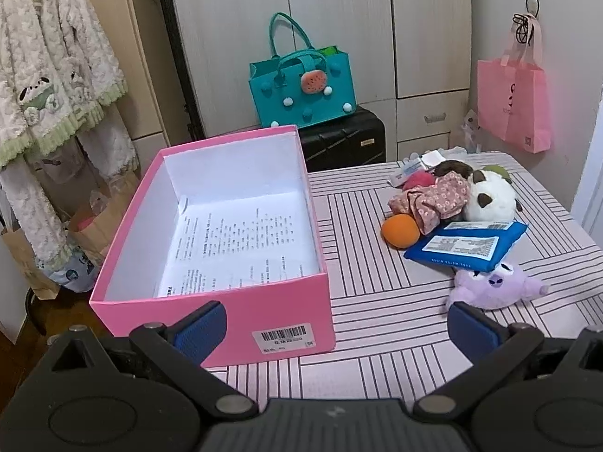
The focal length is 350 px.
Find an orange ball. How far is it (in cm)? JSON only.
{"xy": [400, 231], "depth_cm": 39.5}
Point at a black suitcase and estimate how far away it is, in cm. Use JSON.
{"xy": [344, 142], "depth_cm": 102.0}
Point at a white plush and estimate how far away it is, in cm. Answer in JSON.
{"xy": [488, 200], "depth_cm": 38.4}
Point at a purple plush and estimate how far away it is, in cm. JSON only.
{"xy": [497, 285], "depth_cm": 31.2}
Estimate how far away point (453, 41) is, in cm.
114.1
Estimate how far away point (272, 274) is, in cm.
39.4
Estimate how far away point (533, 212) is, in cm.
44.7
